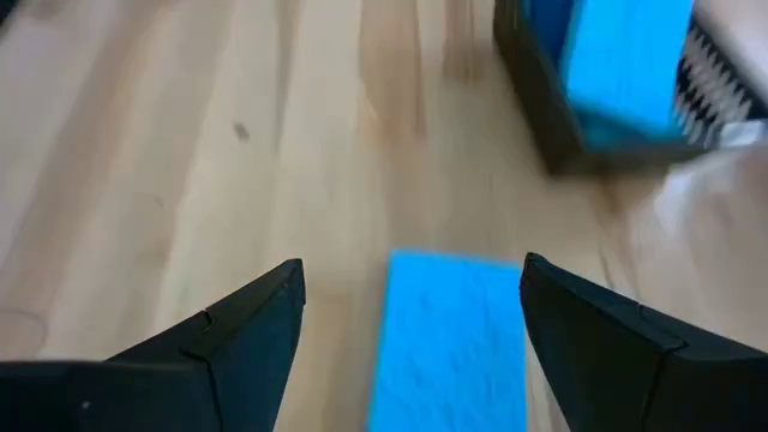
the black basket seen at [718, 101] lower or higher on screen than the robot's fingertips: higher
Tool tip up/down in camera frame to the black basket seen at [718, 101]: up
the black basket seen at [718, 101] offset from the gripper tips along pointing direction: 12.0 cm
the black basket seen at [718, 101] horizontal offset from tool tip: right: 17.0 cm
